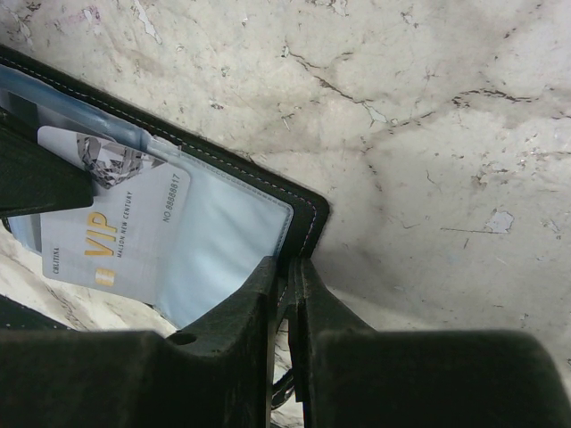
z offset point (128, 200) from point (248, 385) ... 9.2 cm
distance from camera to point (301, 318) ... 8.8 cm
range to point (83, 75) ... 14.8 cm
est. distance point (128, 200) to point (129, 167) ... 1.5 cm
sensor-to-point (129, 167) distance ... 14.9 cm
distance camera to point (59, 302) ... 24.5 cm
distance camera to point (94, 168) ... 15.2 cm
